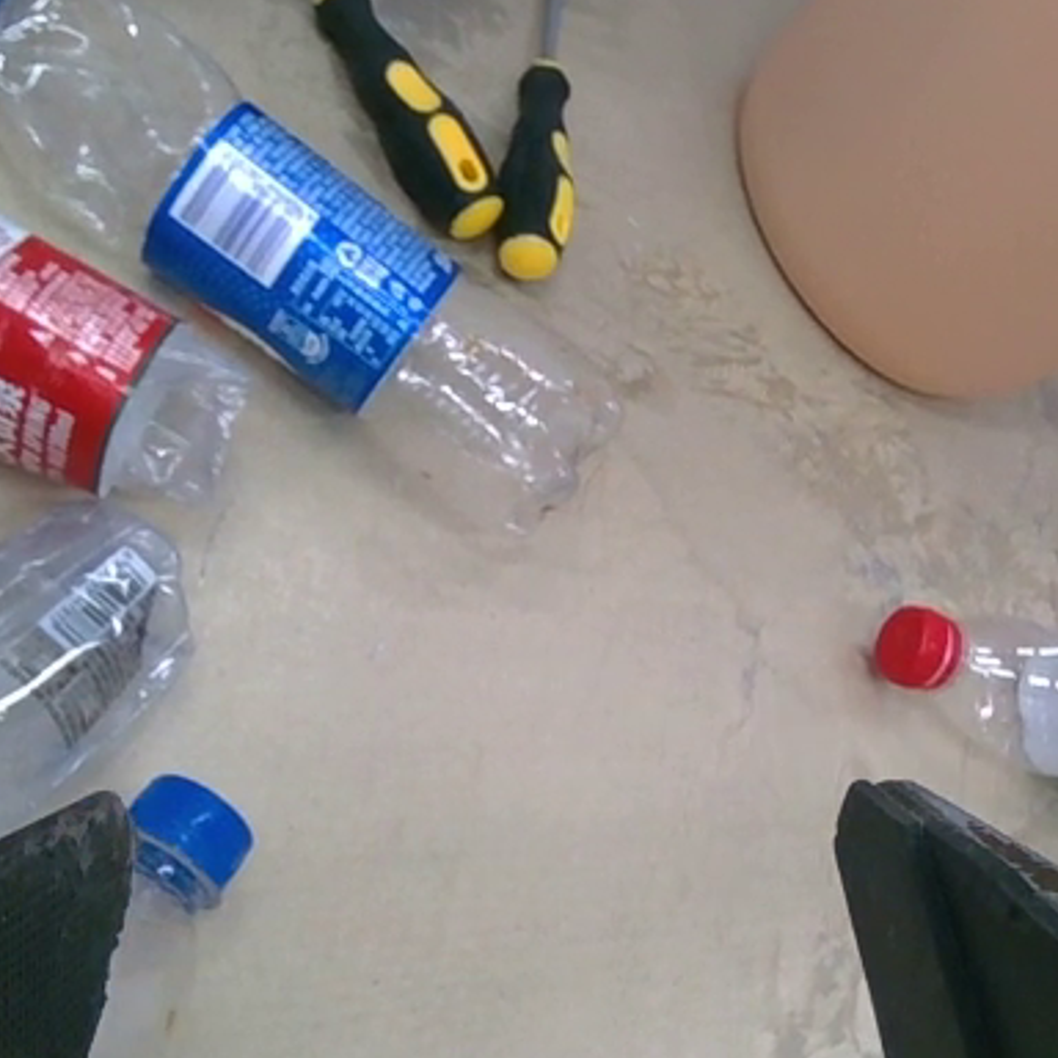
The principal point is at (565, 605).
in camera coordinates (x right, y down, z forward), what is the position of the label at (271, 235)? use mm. [-81, -102, 326]
